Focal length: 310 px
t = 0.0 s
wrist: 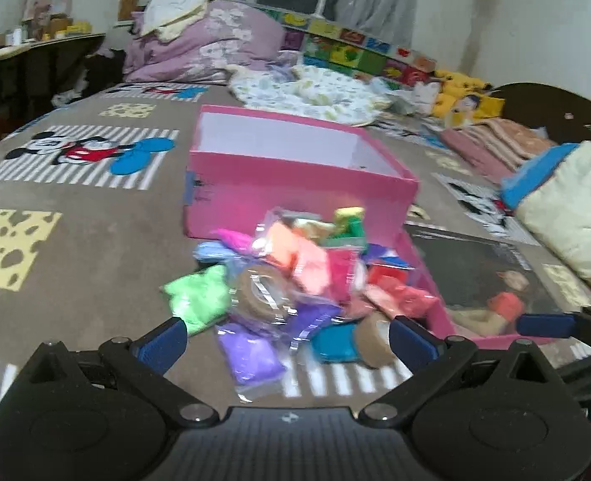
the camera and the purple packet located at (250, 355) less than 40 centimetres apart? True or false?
True
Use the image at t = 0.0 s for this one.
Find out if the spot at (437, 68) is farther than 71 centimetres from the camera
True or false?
True
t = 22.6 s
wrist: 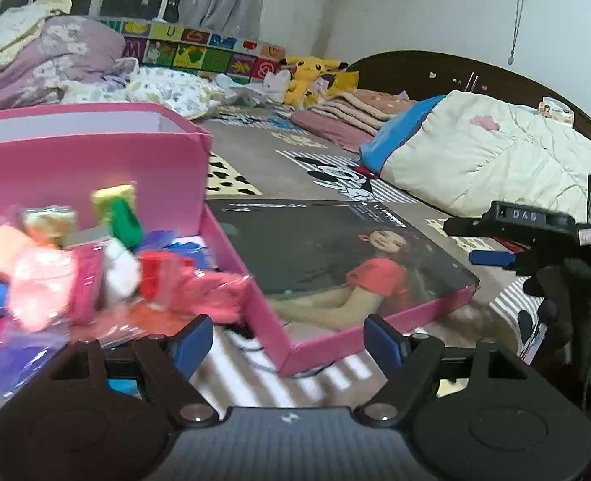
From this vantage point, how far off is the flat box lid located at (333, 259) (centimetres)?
Somewhere near 29.1 centimetres.
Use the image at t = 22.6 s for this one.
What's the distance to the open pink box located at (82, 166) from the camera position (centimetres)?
About 20.6 centimetres from the camera.
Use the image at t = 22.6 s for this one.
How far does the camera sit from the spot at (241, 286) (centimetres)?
It's roughly 21.3 centimetres from the lens.
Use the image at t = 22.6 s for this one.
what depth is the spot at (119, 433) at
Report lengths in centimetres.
About 4.5 centimetres.
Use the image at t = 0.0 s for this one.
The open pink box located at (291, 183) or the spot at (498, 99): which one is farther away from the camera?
The spot at (498, 99), it's more distant.
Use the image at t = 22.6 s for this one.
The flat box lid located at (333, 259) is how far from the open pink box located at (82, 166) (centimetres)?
Estimated: 23.7 centimetres.
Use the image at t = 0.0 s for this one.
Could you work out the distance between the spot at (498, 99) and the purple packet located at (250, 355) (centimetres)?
It comes to 176.2 centimetres.
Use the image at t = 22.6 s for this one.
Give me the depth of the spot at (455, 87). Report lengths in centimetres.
Roughly 114.0 centimetres.
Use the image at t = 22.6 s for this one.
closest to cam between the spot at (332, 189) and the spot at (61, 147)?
The spot at (61, 147) is closest.
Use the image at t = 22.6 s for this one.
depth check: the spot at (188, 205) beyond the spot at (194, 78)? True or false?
False
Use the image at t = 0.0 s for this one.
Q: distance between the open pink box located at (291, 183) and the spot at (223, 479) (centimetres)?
About 30.8 centimetres.
